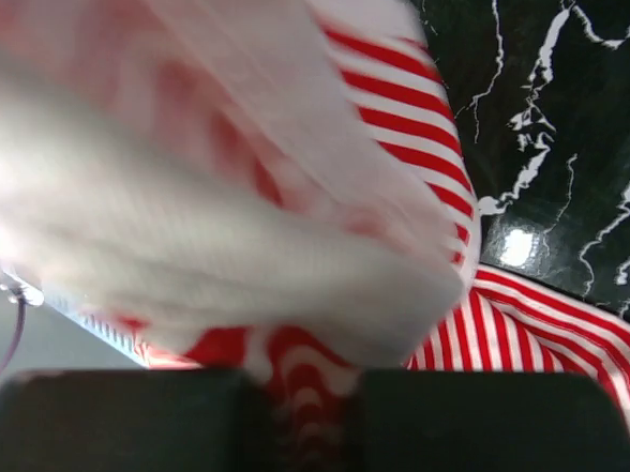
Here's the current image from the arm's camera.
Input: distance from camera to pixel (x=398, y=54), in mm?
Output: ~184 millimetres.
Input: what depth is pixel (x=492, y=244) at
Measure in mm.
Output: ~204 millimetres.
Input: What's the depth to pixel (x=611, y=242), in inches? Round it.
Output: ~7 inches.
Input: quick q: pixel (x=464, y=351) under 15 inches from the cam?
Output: Yes.
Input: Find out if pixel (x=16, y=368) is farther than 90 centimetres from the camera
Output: No.
